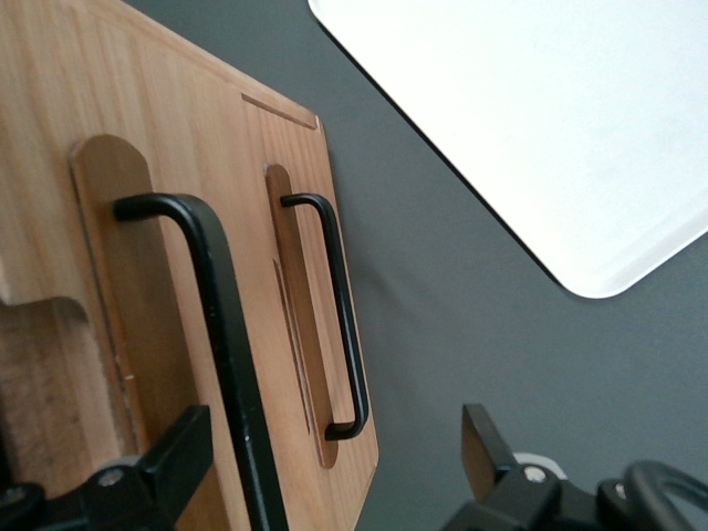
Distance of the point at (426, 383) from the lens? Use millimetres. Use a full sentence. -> In camera coordinates, the point at (426, 383) has a depth of 409 millimetres.
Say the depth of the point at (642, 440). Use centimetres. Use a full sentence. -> The estimated depth of the point at (642, 440) from the camera is 37 centimetres.
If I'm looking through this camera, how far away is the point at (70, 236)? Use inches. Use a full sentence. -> The range from the camera to the point at (70, 236) is 5 inches.
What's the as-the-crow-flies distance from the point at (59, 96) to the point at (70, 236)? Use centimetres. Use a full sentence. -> The segment joining the point at (59, 96) and the point at (70, 236) has a length of 4 centimetres.
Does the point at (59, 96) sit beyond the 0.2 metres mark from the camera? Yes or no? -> No
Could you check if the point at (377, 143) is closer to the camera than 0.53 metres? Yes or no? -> Yes
